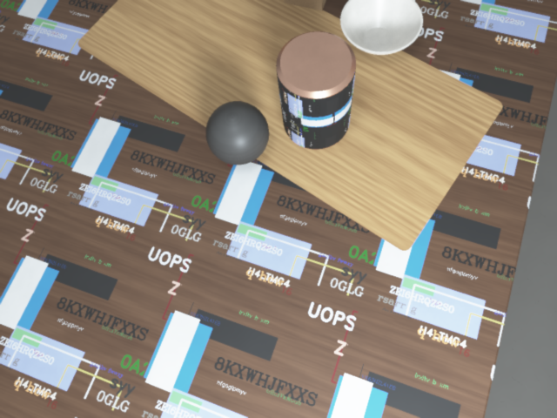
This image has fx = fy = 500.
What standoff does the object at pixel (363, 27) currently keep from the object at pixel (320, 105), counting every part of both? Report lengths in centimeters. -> About 5cm.
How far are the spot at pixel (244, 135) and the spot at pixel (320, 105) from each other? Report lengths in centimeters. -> About 8cm.
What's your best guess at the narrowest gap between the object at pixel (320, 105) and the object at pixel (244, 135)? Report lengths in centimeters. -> About 2cm.
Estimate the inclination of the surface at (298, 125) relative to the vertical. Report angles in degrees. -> About 0°.
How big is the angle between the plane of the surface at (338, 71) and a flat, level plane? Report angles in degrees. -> About 0°.
